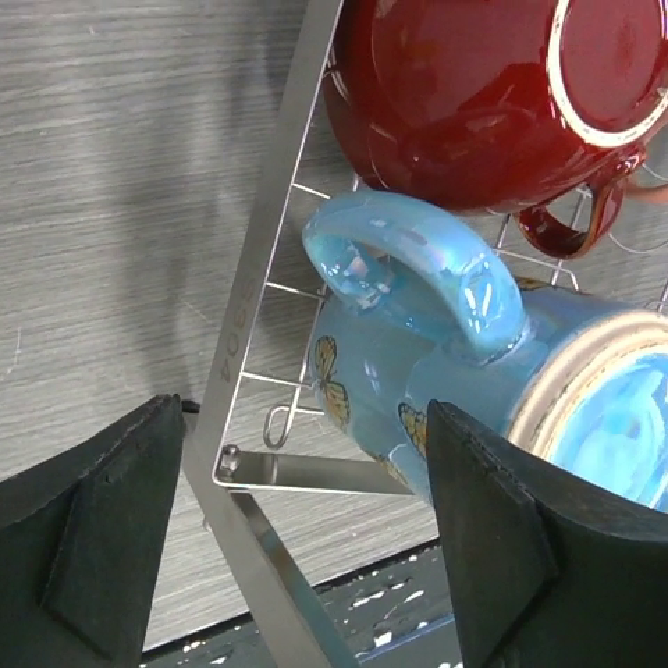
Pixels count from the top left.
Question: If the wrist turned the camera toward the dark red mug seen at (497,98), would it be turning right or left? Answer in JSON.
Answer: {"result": "right"}

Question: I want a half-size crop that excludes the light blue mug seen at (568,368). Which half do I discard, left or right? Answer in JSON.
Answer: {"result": "right"}

